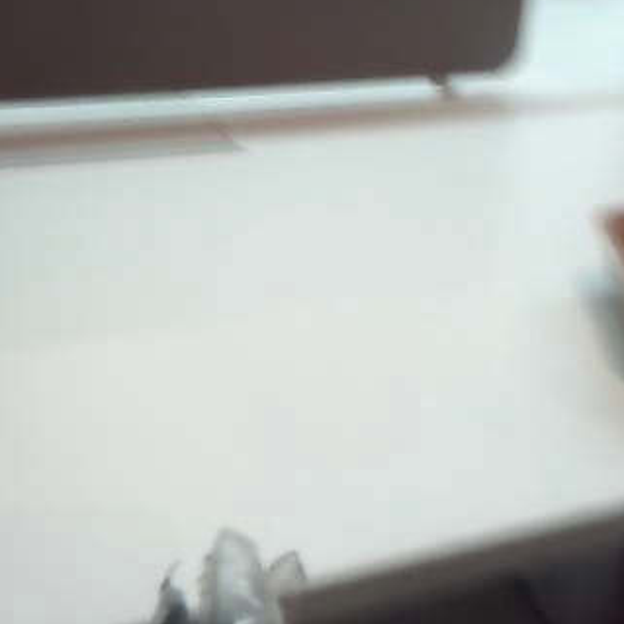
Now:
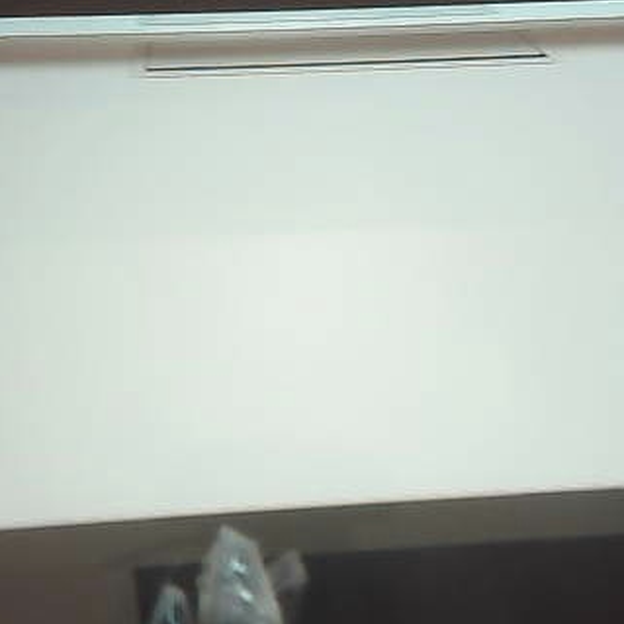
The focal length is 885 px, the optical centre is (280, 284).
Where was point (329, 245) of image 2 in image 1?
[18, 362]
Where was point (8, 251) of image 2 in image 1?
out of view
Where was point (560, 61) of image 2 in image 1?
[250, 151]
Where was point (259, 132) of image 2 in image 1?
out of view
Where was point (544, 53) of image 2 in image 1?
[236, 143]
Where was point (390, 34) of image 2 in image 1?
[93, 127]
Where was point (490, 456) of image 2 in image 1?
[157, 567]
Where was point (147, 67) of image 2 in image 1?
out of view
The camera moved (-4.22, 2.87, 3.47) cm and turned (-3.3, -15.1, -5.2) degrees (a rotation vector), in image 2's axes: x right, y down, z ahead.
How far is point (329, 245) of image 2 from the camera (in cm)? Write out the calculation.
In image 1: (18, 362)
Lens distortion: small
With the camera's turn undone = (18, 362) rotated by (3.3, 15.1, 5.2) degrees = (255, 296)
Parallax in x = 255 - 329 = -74 px
Pixels from centre = 255 - 280 = -25 px
Depth = (focal length · move right - pixels from centre · move ahead) / parallax = (885 · (-4.22) - (-25) · 3.47) / (-74) = (-3734.7 - (-86.75)) / (-74) = -3647.95 / (-74) = 49.3 cm
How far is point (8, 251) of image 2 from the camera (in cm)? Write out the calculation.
In image 1: out of view, so can't triangulate
Depth ≈ 49.3 cm
